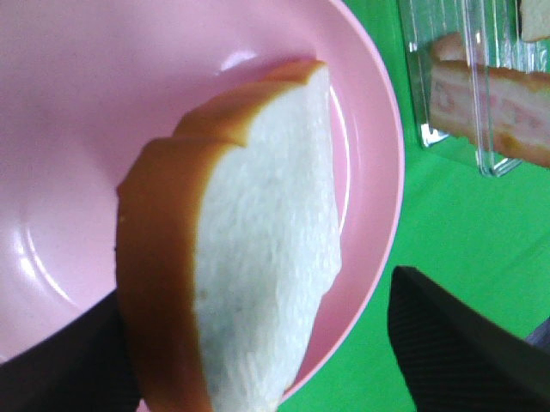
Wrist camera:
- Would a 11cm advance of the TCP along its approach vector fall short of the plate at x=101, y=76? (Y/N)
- N
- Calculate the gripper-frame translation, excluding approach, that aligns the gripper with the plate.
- left 6.1cm, then up 5.5cm
